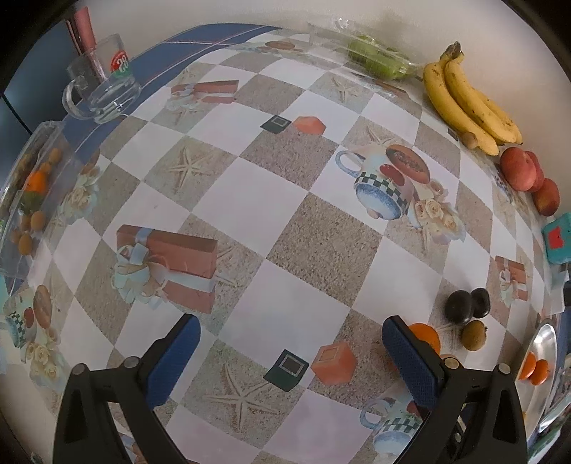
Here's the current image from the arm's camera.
1. Which has the larger distance to the camera, the point at 298,354 or the point at 393,215?
The point at 393,215.
2. what depth is the point at 122,188 at
About 15.1 cm.
3. What's the z-distance of the point at 447,280 from the camera?
About 15.2 cm.
4. Estimate depth: the point at 291,67.
About 20.8 cm.
5. Please compute the straight-line distance between the point at 393,215 and the point at 122,188.
About 23.8 cm.
